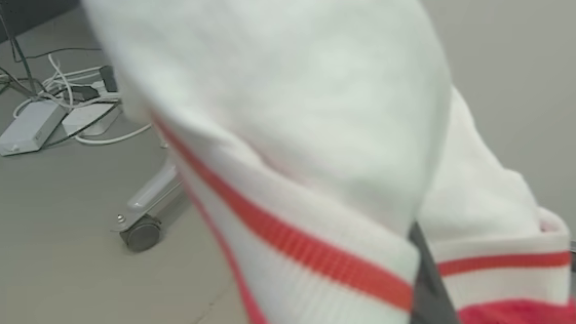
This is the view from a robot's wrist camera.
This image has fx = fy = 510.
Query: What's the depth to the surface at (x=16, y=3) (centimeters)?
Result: Close to 187.4 cm.
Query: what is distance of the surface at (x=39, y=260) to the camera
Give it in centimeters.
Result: Looks like 92.8 cm.
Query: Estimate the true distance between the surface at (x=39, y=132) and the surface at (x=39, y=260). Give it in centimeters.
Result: I'd say 43.1 cm.
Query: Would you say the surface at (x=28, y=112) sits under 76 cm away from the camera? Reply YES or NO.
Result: NO
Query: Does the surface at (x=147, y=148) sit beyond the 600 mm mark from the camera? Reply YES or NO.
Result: YES
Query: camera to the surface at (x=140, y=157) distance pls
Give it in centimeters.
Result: Maybe 115.1 cm.
